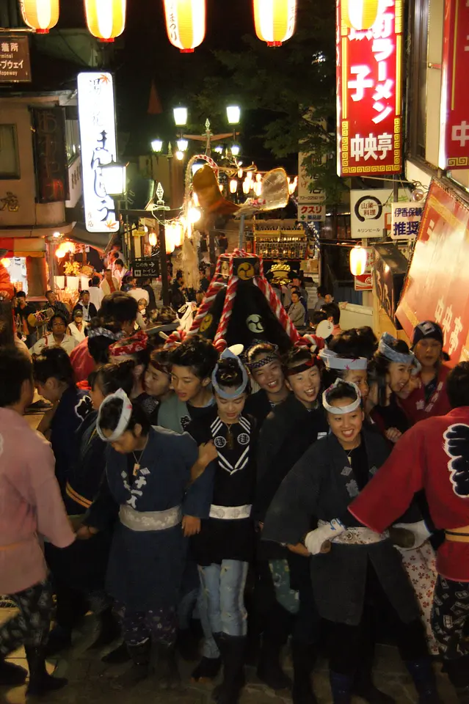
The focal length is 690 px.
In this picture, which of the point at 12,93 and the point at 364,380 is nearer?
the point at 364,380

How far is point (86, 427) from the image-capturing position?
202 inches

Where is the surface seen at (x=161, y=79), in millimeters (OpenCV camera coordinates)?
(-4149, -15412, 39219)

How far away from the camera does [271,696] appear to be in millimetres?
4535

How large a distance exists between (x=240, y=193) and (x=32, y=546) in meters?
25.9

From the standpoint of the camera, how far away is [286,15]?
1068 centimetres

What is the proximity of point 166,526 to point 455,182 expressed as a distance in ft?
20.3

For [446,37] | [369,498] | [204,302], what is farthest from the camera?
[204,302]

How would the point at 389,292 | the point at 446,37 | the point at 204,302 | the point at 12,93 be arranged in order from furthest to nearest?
the point at 12,93, the point at 389,292, the point at 204,302, the point at 446,37

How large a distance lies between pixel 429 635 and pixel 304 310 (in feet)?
41.9

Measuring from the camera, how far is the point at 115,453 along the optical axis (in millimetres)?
4570

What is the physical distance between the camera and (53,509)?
168 inches

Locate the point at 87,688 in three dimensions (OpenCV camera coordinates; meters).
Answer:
(-0.98, 2.25, 4.63)

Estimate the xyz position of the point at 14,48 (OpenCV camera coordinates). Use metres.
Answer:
(-6.41, -8.85, 20.19)

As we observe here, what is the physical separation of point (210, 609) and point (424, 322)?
3.09m

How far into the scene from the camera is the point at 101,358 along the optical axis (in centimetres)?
636

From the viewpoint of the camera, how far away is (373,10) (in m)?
9.41

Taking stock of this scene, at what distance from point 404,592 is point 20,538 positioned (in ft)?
7.80

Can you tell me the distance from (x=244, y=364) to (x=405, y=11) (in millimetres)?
10369

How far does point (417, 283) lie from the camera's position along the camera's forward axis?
9172 millimetres

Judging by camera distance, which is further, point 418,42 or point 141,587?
point 418,42

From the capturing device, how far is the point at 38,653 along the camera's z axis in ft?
14.8

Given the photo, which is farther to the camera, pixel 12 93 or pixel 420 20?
pixel 12 93
